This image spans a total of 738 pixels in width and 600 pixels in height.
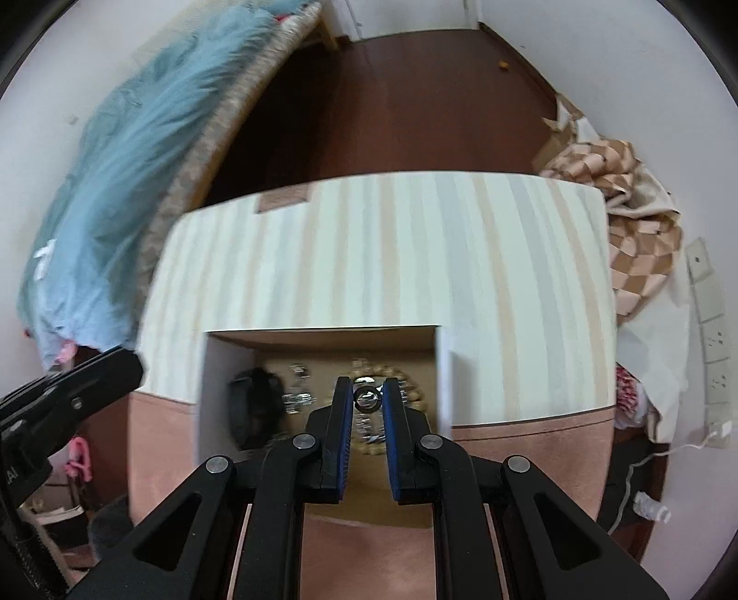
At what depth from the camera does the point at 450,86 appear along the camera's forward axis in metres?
0.93

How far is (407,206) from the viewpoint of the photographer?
26.3cm

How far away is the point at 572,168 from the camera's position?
1.329ft

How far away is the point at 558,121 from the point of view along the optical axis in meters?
0.50

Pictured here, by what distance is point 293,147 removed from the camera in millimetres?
1016

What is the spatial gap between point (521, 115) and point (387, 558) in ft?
4.33

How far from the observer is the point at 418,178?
269mm

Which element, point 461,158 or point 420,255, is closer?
point 420,255

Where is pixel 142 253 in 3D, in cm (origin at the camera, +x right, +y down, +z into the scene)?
(-39.9, -10.7, 38.1)

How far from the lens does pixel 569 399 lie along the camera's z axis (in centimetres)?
17.8

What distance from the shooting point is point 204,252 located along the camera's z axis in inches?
12.75

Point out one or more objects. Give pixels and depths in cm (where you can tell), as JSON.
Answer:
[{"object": "striped cloth", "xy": [415, 249], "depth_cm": 24.8}, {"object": "dark ring", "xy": [366, 398]}, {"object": "pink cloth", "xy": [565, 458], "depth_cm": 16.4}, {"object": "checkered blanket", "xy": [636, 240]}, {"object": "blue duvet", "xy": [138, 153]}, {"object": "white cardboard box", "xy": [208, 370], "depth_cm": 19.3}]

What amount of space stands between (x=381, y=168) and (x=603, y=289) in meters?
0.83

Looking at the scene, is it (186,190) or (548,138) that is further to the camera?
(548,138)

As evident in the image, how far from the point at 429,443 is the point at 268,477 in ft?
0.16

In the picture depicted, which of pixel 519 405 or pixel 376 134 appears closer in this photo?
pixel 519 405

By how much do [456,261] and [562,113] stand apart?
71.5cm

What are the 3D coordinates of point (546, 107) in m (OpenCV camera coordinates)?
(0.766, -0.880, 0.786)
